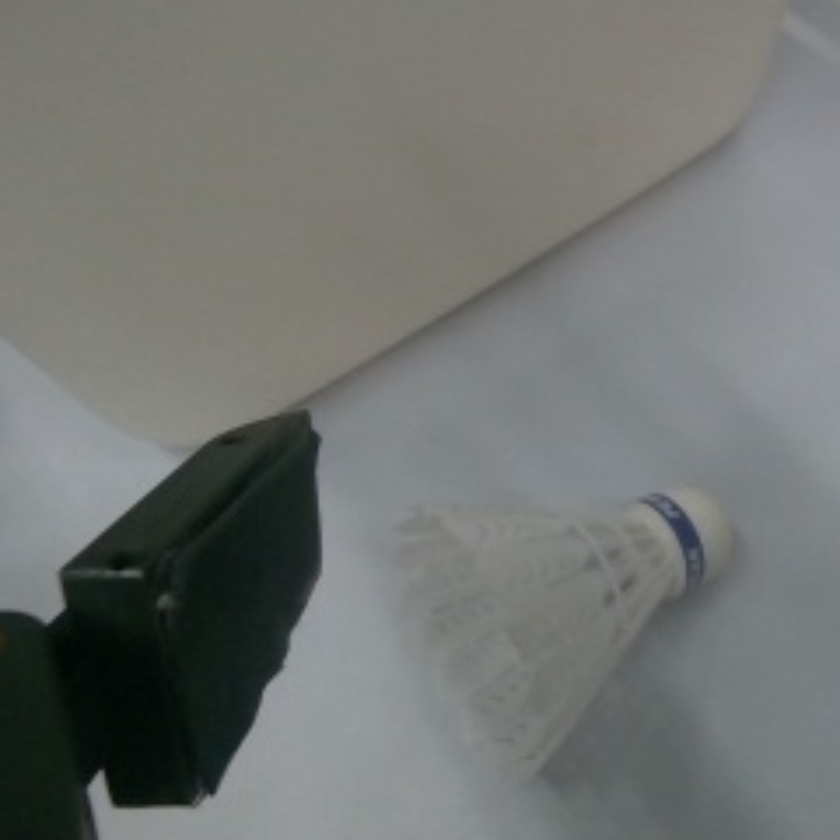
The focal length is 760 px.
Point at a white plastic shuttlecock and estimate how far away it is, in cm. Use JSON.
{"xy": [540, 586], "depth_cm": 15.0}
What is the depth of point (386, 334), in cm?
21.8
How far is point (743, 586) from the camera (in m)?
0.204
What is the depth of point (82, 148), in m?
0.119
